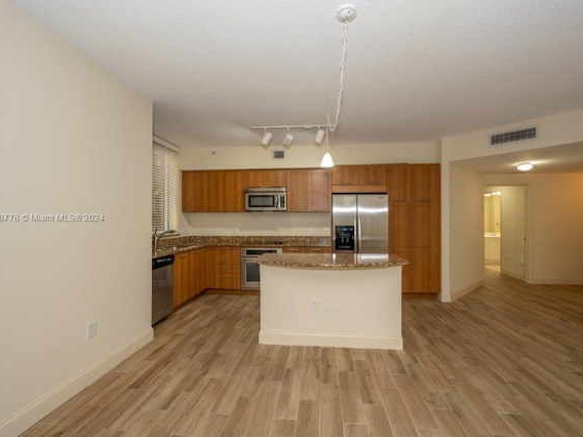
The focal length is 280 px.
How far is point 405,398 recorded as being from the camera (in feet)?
6.85

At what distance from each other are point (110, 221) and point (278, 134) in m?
2.74

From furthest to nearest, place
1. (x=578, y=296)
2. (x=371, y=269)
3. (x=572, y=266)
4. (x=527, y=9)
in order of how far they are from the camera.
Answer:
(x=572, y=266)
(x=578, y=296)
(x=371, y=269)
(x=527, y=9)

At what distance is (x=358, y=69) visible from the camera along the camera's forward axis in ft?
8.03

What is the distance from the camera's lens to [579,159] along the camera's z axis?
13.9 ft

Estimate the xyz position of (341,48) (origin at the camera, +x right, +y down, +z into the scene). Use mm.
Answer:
(392, -1326, 2164)

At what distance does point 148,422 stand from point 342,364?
1598 mm

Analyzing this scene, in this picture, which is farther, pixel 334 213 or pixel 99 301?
pixel 334 213

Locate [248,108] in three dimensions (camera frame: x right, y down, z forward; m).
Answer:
(-0.51, -1.33, 3.37)

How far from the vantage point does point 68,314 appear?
216 cm

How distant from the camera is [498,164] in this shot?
15.2 feet

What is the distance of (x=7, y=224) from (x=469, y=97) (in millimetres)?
4122

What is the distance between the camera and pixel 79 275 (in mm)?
2263

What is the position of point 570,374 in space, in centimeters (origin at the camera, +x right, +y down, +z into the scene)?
(242, 136, 235)

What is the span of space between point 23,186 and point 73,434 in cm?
162

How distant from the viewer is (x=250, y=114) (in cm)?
357

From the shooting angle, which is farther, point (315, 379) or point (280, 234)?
point (280, 234)

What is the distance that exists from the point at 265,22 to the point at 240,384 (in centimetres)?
274

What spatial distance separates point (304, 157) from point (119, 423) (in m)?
4.32

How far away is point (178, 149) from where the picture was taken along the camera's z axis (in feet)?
17.6

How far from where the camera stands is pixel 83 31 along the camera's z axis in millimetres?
2034

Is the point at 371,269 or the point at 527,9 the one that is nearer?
the point at 527,9

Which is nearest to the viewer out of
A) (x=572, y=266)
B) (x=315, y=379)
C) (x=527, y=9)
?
(x=527, y=9)
